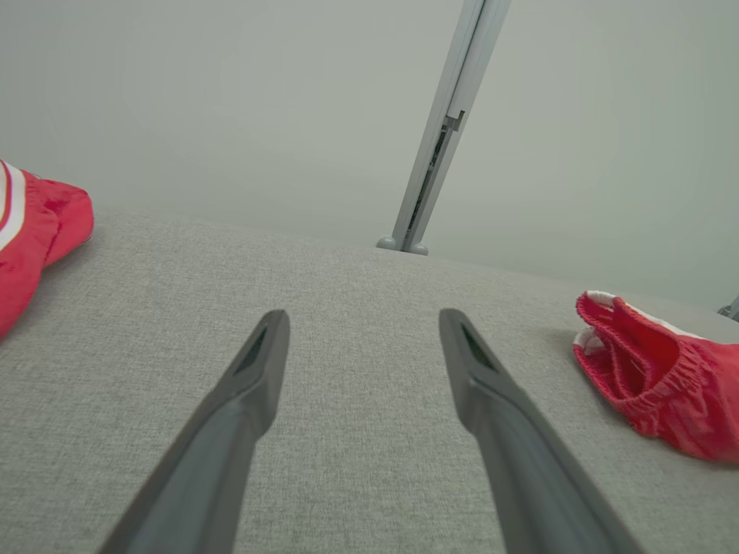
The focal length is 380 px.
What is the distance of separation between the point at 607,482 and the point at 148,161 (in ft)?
2.512

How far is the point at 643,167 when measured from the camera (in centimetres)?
77.4

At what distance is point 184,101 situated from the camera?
62.1cm

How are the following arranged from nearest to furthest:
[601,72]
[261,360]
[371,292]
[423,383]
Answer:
1. [261,360]
2. [423,383]
3. [371,292]
4. [601,72]

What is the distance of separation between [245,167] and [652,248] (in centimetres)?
93.4

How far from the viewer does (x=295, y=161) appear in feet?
2.272

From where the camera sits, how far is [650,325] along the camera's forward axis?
9.93 inches

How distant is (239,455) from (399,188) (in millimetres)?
715

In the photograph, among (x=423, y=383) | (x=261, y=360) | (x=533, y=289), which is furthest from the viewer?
(x=533, y=289)

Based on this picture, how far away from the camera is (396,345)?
27.0cm

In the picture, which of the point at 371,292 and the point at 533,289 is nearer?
the point at 371,292

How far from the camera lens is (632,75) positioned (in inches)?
26.57

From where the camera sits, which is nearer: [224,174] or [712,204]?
[224,174]

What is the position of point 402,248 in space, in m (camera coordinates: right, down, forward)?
(0.071, -0.062, 0.818)

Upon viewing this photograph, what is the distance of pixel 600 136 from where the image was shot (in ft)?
2.392

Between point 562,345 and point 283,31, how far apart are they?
59.3cm

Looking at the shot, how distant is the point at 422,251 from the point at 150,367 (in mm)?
661

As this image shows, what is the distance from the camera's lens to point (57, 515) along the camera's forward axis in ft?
0.449

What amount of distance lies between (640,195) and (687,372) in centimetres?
74.2

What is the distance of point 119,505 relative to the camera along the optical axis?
5.71 inches

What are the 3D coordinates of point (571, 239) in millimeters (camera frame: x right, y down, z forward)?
(458, -85, 850)

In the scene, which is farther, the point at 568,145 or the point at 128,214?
the point at 568,145

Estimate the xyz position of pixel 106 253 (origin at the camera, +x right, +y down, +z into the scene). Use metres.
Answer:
(-0.205, -0.018, 0.293)
